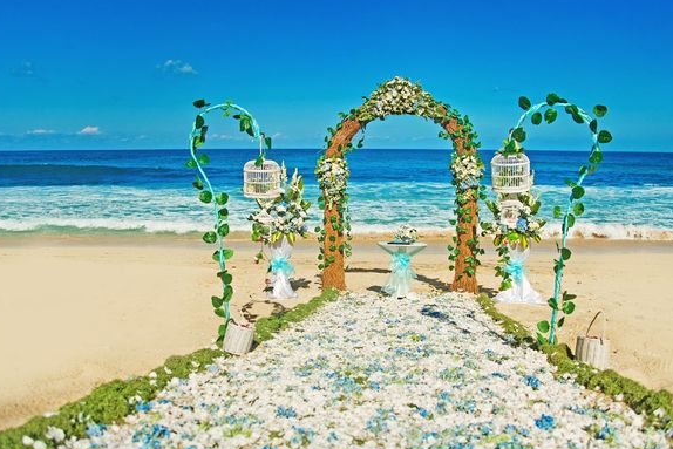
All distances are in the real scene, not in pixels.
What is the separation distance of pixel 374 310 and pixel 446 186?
83.6 ft

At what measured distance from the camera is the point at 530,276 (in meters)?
12.6

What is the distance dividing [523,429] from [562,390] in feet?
3.59

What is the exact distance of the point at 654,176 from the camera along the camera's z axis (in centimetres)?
4251

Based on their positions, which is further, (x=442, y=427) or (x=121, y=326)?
(x=121, y=326)

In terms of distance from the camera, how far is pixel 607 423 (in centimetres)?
495

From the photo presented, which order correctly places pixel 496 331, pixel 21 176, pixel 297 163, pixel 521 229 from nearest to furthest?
pixel 496 331 < pixel 521 229 < pixel 21 176 < pixel 297 163

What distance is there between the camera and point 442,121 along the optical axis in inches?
392

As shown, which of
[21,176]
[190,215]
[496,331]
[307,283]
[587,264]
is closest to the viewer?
[496,331]

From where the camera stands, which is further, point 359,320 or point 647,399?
point 359,320

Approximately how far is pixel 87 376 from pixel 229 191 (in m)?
26.6

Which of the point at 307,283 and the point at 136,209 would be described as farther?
the point at 136,209

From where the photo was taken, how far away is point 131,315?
29.5 ft

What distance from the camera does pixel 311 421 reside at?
500 cm

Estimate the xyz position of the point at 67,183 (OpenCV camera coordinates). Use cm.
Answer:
(-1563, -238, 3648)

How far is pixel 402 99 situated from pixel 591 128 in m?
3.88

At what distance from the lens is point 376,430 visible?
191 inches

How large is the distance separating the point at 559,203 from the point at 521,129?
22.9m

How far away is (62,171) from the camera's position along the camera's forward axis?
42.6 meters

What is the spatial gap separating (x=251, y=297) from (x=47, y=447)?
611cm

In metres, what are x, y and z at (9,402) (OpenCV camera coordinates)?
(-3.06, 1.67, 5.87)

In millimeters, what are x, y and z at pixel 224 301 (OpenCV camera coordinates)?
(-1225, 847, 6862)

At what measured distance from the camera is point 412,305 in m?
9.47
